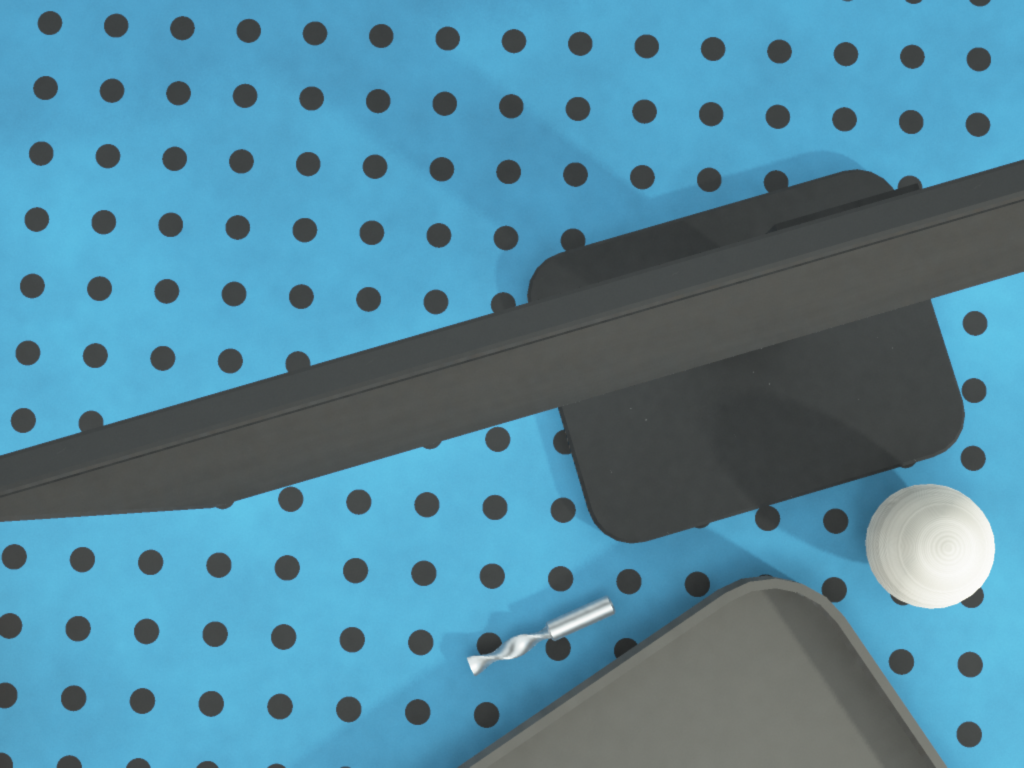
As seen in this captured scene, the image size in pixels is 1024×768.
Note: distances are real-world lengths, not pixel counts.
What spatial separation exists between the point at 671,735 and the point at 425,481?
197mm

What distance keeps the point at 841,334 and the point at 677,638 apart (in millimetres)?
194

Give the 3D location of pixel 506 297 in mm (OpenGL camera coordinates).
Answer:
(-3, 50, -786)

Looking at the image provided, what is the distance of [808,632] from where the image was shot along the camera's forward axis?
76.8 centimetres

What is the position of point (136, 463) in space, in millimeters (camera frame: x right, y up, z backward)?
(-90, -19, -331)

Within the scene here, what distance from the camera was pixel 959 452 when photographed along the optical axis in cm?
77.9

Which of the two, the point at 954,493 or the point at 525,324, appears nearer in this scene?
the point at 525,324

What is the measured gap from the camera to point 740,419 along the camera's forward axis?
2.528 feet

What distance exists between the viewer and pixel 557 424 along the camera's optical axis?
780mm

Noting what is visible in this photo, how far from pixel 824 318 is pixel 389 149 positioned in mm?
320

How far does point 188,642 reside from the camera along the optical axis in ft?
2.529

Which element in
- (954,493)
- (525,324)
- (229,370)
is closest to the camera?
(525,324)

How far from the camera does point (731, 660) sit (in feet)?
2.517

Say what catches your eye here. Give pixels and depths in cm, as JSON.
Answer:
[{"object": "ball", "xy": [930, 546], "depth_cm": 71.0}]

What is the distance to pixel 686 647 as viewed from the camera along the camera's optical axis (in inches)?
30.23

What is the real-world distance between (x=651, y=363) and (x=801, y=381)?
266mm

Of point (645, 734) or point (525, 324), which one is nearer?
point (525, 324)

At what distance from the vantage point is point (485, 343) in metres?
0.312
